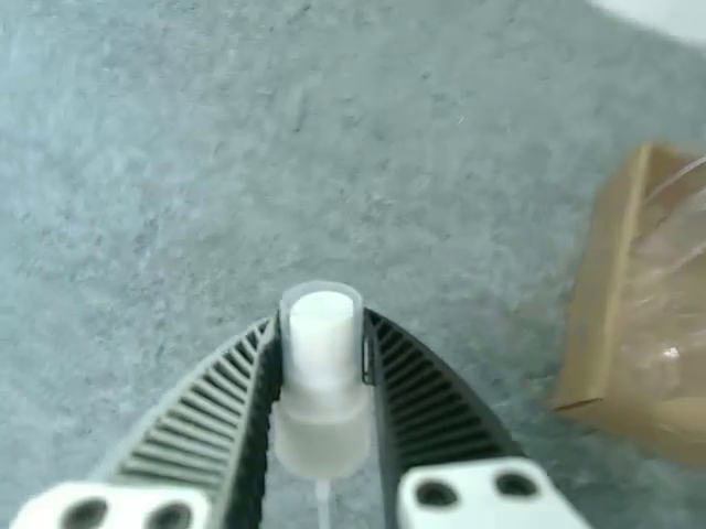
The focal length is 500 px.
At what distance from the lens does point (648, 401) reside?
0.27 metres

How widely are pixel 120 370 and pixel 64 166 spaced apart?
0.508 ft

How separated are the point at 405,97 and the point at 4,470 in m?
0.34

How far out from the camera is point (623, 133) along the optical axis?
1.185ft

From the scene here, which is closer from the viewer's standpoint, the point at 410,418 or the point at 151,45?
the point at 410,418

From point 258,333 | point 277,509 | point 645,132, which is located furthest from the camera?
point 645,132

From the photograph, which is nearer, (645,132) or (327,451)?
(327,451)

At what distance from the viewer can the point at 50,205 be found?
332 mm

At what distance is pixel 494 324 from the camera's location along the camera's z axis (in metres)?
0.29

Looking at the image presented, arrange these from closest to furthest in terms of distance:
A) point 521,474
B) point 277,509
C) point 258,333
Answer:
point 521,474, point 258,333, point 277,509

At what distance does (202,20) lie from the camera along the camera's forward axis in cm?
38.4

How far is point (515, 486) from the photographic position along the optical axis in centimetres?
7.9

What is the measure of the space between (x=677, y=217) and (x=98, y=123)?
1.272 ft

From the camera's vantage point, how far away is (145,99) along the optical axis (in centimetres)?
36.3

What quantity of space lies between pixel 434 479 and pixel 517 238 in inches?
10.24

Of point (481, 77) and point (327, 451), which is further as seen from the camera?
point (481, 77)

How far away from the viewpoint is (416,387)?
10.4 centimetres

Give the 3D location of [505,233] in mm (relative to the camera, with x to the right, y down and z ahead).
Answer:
(98, -25, 316)

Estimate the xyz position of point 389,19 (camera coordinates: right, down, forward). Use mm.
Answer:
(30, -195, 385)

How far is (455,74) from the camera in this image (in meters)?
0.37

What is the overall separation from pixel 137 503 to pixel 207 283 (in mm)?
241

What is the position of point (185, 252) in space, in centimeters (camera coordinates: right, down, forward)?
(-10.4, -1.2, 31.4)

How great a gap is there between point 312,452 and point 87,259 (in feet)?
0.81
